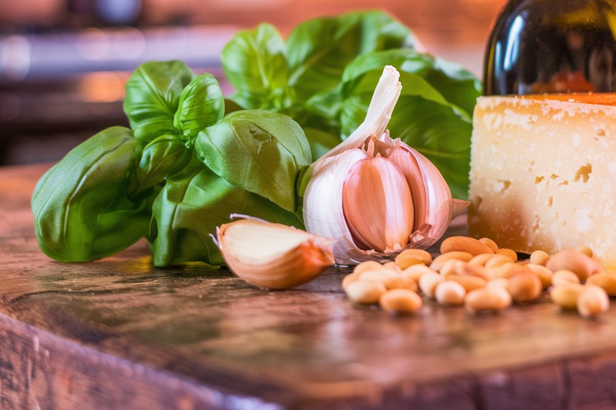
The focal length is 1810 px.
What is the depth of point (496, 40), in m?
0.733
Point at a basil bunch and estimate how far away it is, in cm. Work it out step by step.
Position in the image: (246, 138)
Edges: (35, 218), (450, 64)
Apparent span = √((450 − 35)² + (218 − 64)²) = 443 px
Real span ≈ 16.6 cm
Distance = focal length × real span / apparent span = 1810 × 16.6 / 443 = 67.8 cm
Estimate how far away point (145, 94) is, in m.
0.690
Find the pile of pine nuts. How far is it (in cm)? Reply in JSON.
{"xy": [486, 279], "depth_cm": 60.9}
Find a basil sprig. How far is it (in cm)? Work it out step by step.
Position in the image: (169, 173)
Edges: (34, 215), (302, 130)
Apparent span = √((302 − 34)² + (215 − 130)²) = 281 px
Real span ≈ 10.4 cm
Distance = focal length × real span / apparent span = 1810 × 10.4 / 281 = 67.0 cm
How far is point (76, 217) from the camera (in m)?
0.666
